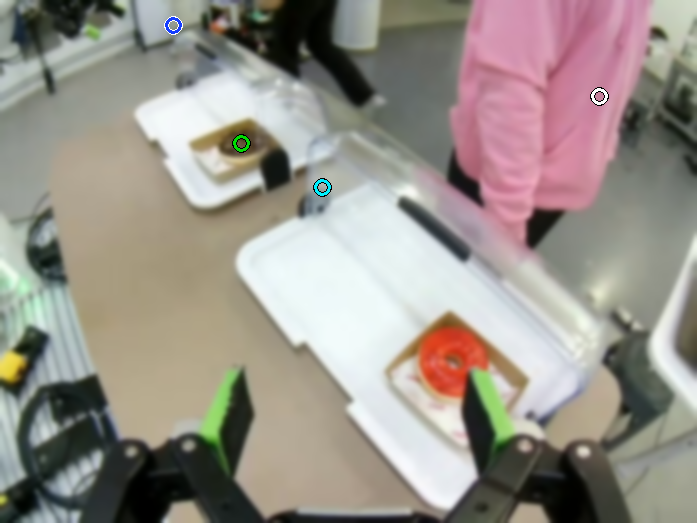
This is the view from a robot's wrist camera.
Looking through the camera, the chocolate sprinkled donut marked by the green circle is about 71.2 centimetres away.
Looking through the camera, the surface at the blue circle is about 301.7 centimetres away.
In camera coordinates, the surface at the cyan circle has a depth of 57.6 centimetres.
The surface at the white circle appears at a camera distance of 45.7 centimetres.
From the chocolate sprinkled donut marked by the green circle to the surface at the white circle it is 62.9 centimetres.
